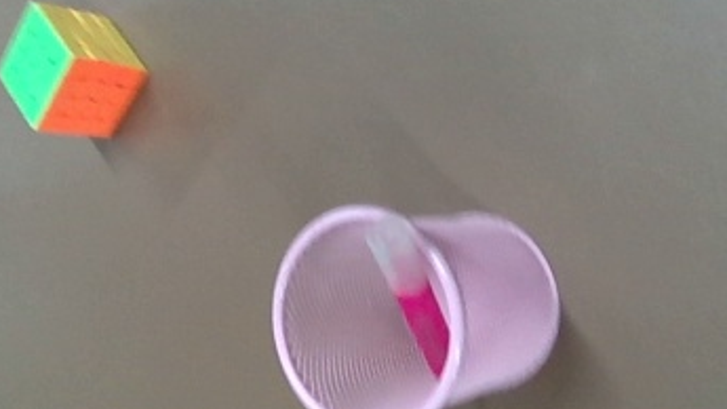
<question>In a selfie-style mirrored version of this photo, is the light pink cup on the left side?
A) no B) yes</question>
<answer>B</answer>
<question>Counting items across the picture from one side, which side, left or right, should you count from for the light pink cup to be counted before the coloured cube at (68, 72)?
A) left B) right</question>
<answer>B</answer>
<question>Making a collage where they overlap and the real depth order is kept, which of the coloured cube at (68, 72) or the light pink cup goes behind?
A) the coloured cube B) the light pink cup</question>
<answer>A</answer>
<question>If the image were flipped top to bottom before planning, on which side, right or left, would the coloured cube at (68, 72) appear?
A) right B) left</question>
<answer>B</answer>
